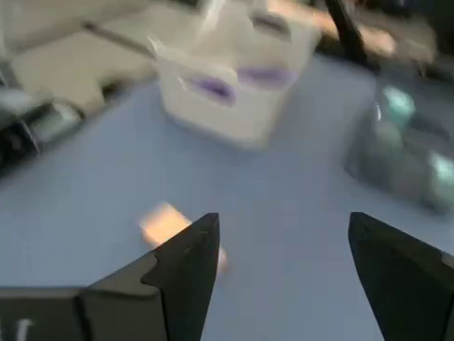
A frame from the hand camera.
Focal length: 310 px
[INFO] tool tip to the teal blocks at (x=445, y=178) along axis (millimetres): 166
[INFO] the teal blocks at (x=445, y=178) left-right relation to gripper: right
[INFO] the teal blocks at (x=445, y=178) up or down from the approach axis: down
